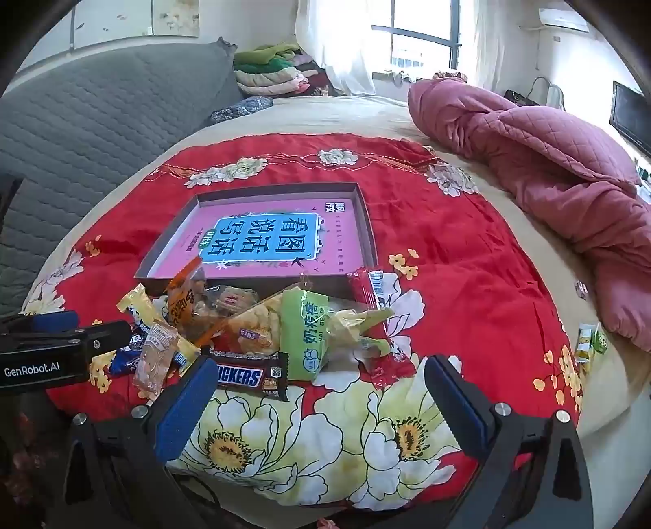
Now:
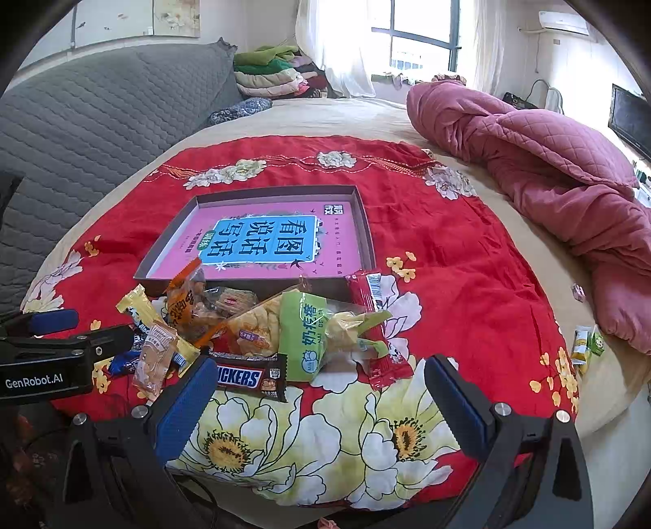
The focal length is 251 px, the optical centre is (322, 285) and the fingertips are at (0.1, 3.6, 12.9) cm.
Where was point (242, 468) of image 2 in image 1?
[243, 468]
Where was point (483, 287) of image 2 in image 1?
[485, 284]
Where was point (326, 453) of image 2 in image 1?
[327, 453]
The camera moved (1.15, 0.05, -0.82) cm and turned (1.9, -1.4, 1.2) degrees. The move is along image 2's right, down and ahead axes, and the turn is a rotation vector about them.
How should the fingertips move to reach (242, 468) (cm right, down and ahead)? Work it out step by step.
Match in image 1: (243, 468)
Lens distortion: too large to triangulate
Depth by eye ≈ 15.5 cm
Right of the camera ≈ -6.5 cm
Down from the camera ≈ 14.9 cm
From the fingertips = (right, down, depth) − fingertips = (-6.5, 14.9, 15.5) − (0.1, 3.6, 12.9) = (-6.6, 11.3, 2.6) cm
Would closing now pinch that exact spot? no
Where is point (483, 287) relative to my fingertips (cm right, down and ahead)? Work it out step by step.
Match in image 1: (485, 284)
Lens distortion: too large to triangulate
Depth by eye ≈ 27.6 cm
Right of the camera ≈ 20.8 cm
Down from the camera ≈ 0.2 cm
From the fingertips = (right, down, depth) − fingertips = (20.8, 0.2, 27.6) − (0.1, 3.6, 12.9) = (20.7, -3.4, 14.7) cm
Would closing now pinch that exact spot? no
